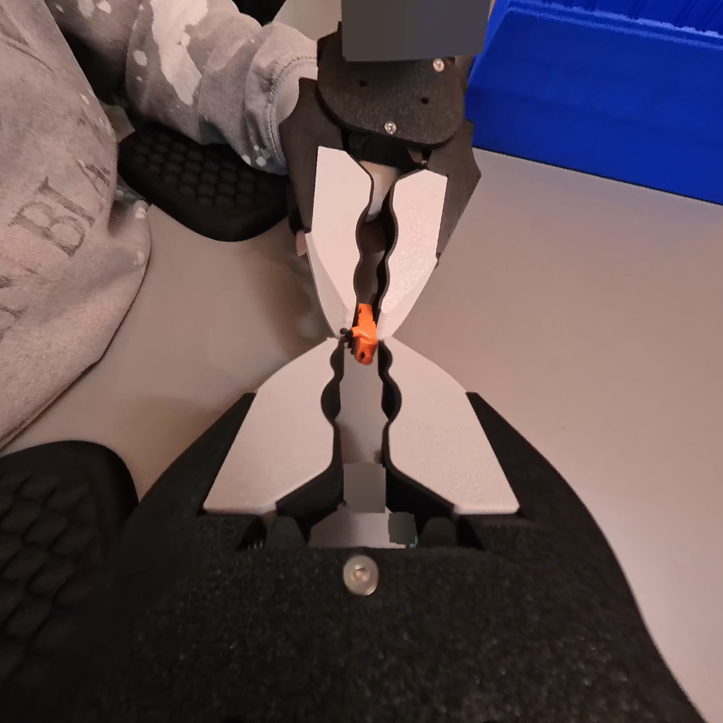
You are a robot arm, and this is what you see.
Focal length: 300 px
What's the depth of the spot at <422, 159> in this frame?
The camera is 15.7 cm from the spot at <422, 159>.
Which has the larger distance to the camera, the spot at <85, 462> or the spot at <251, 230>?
The spot at <251, 230>.
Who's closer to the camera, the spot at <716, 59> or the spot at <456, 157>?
The spot at <456, 157> is in front.
